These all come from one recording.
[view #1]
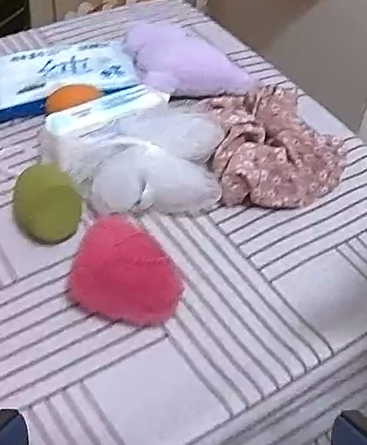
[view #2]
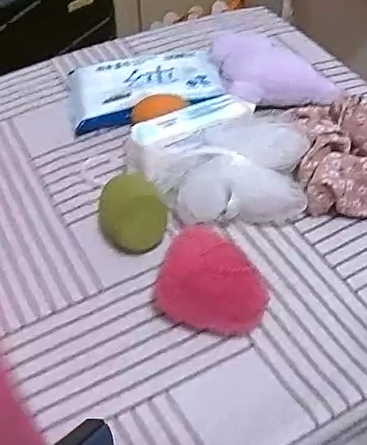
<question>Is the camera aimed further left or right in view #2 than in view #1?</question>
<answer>left</answer>
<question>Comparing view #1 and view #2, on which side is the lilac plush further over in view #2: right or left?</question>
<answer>right</answer>
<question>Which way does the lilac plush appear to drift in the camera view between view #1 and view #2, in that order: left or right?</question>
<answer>right</answer>
